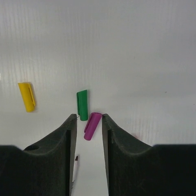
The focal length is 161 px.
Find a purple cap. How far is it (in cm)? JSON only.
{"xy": [91, 126], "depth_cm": 21.8}
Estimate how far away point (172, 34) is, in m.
0.19
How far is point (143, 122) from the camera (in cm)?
22.0
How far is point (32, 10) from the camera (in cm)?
20.1
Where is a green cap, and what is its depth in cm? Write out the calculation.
Location: (82, 105)
Opposite edges: (81, 91), (83, 121)
Size in the image = sqrt((83 - 81)**2 + (121 - 91)**2) = 30 px
True size ~ 4.1 cm
Depth = focal length * true size / size in the image = 161 * 4.1 / 30 = 22.0 cm
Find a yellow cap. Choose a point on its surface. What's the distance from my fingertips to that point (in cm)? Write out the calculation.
Where the fingertips would meet: pixel (89, 117), depth ~ 15.0 cm
Yellow cap: pixel (27, 97), depth ~ 21.6 cm
Ahead = object depth - fingertip depth = 21.6 - 15.0 = 6.6 cm
Right of the fingertips ~ -8.5 cm
Down from the fingertips ~ -2.0 cm
Straight-line distance = sqrt(ahead**2 + right**2 + down**2) = sqrt(6.6**2 + (-8.5)**2 + (-2.0)**2) = 10.9 cm
